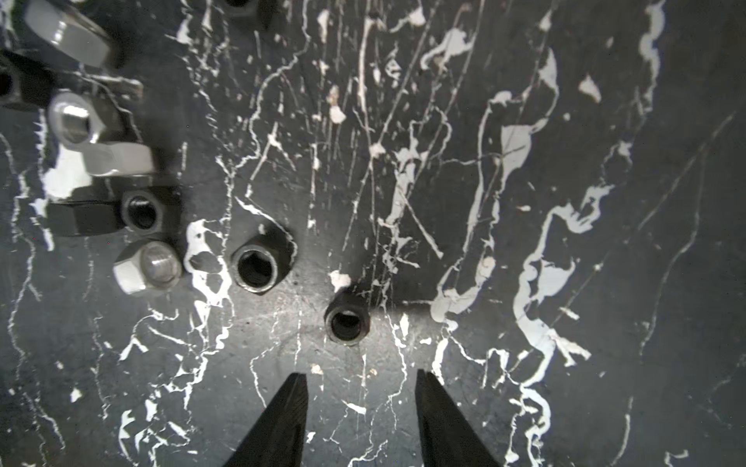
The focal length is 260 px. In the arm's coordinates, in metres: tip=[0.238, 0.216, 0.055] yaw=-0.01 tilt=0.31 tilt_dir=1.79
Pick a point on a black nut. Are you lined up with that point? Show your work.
Black nut: pixel (348, 320)
Going straight down, the gripper lands at: (368, 339)
Offset right in the image ≈ -0.011 m
Offset up in the image ≈ 0.005 m
Image right, in the arm's axes = (cos(yaw), sin(yaw)) = (cos(-0.01), sin(-0.01)) = (1.000, -0.010)
Image up, in the arm's axes = (-sin(yaw), cos(yaw)) = (0.010, 1.000)
Move = offset right × image right + offset up × image up = -0.011 × (1.000, -0.010) + 0.005 × (0.010, 1.000) = (-0.011, 0.005) m
Goal = tip + move = (0.238, 0.216) + (-0.011, 0.005) = (0.227, 0.221) m
Distance to move = √((-0.011)² + 0.005²) = 0.012 m
Lined up (within 0.02 m)? 0.012 < 0.02, so yes
